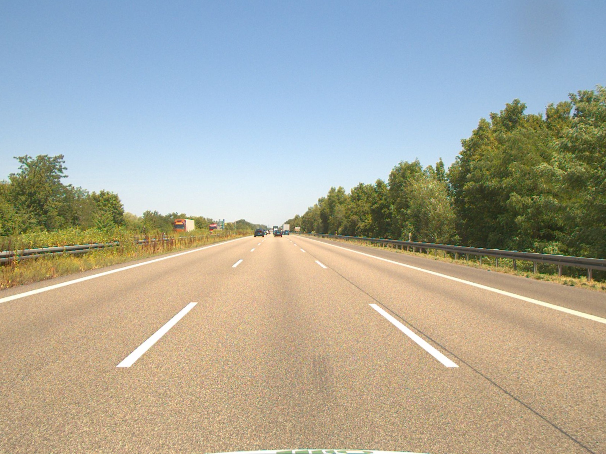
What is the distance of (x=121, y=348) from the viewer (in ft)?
25.9

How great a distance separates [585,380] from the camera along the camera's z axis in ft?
21.4

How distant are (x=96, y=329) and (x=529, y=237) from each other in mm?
28783

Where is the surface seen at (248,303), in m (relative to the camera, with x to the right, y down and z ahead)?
(-1.14, 1.52, 12.73)

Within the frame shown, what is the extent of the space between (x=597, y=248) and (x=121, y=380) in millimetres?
20020

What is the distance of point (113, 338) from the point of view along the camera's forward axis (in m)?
8.55

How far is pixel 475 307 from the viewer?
12660mm

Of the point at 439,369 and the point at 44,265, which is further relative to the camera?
the point at 44,265

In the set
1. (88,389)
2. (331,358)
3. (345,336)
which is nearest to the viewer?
(88,389)

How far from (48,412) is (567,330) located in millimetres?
7937

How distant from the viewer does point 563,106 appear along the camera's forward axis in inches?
1515

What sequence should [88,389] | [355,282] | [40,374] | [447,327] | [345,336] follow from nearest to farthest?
[88,389]
[40,374]
[345,336]
[447,327]
[355,282]

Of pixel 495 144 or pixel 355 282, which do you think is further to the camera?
pixel 495 144

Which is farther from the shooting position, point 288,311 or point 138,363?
point 288,311

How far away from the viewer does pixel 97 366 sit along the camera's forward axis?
6839mm

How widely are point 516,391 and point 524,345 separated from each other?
2.74 meters

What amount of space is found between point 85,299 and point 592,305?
435 inches

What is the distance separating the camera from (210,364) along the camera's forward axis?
7097 millimetres

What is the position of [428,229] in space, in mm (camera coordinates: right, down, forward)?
(9508, 163, 46516)

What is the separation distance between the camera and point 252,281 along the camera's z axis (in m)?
18.4

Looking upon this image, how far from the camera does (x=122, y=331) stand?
916 cm

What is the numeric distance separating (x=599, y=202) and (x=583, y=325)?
17.5 metres

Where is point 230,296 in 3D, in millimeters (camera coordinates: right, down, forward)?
(-1696, 1542, 14329)
